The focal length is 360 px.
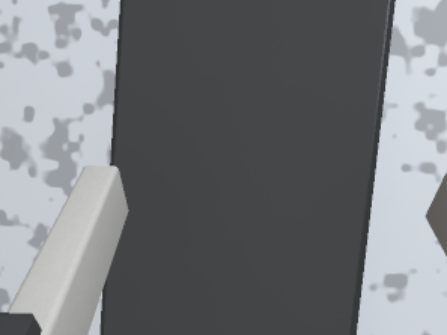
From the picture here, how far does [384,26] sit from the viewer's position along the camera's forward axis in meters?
0.08

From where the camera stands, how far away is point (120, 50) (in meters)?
0.10

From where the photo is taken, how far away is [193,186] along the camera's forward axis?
9.6cm

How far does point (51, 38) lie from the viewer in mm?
107

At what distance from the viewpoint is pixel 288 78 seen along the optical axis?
8.8 cm

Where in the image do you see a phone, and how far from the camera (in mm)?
[246,151], 93 mm

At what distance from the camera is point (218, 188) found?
95 mm

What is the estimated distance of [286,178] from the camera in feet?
0.30

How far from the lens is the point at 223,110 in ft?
0.30
